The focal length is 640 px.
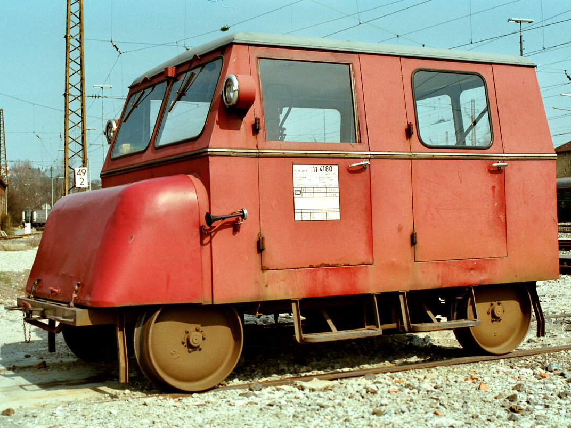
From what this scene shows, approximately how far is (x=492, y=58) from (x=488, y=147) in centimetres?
100

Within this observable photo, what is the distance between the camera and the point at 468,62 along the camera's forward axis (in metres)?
6.75

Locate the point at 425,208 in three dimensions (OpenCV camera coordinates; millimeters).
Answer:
(1371, -55, 6269)

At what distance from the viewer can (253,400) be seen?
5064mm

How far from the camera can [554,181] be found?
6.94 m

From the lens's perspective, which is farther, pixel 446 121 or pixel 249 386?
pixel 446 121

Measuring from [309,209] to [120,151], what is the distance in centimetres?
232

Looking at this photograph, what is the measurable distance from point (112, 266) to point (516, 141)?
435cm

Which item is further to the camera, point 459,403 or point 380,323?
point 380,323

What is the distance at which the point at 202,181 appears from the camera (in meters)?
5.40

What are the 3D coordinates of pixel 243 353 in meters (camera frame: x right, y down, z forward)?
(-0.45, 1.49, 6.90)

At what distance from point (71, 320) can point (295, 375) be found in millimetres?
2195

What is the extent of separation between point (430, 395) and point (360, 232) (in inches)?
61.6

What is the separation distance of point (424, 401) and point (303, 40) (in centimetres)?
334

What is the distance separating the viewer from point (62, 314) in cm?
522

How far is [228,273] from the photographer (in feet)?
17.5

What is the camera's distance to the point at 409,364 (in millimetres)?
6280

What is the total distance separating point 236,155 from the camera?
543 cm

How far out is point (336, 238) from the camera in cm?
582

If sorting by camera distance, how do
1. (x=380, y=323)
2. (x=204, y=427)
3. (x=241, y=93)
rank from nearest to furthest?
1. (x=204, y=427)
2. (x=241, y=93)
3. (x=380, y=323)

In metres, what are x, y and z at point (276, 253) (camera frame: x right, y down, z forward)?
(-0.08, 0.34, 5.55)

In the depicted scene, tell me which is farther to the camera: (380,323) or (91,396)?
(380,323)

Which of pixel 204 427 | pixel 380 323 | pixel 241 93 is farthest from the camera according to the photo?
pixel 380 323
